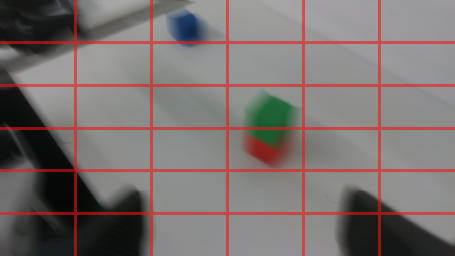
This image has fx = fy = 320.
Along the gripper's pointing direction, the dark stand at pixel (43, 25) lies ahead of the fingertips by 31 centimeters.
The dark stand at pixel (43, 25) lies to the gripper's left.
